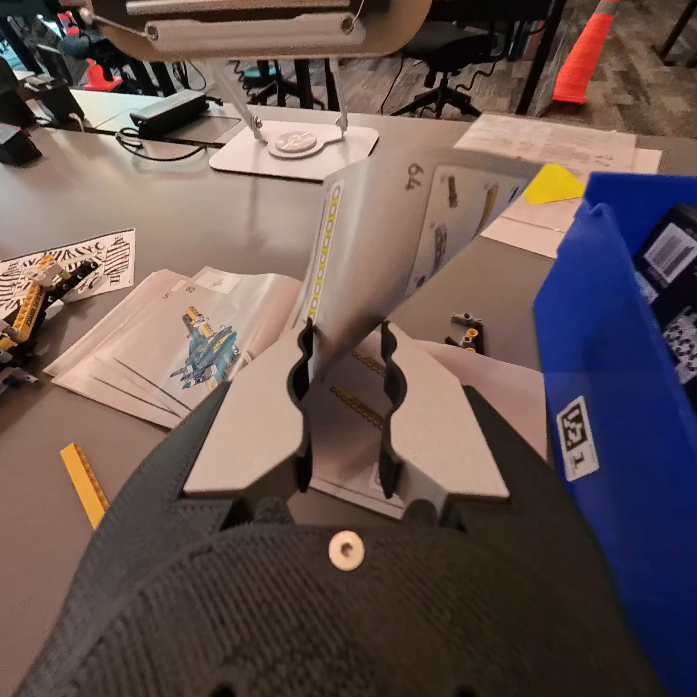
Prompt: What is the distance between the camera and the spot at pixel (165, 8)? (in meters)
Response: 0.28 m

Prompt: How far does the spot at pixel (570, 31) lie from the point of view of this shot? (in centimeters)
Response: 317 cm

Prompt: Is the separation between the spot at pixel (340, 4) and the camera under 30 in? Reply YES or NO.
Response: YES

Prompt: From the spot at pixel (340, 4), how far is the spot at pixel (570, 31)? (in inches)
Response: 193 in

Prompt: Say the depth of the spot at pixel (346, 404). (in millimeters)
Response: 210 mm

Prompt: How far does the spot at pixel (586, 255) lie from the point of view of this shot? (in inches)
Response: 7 in

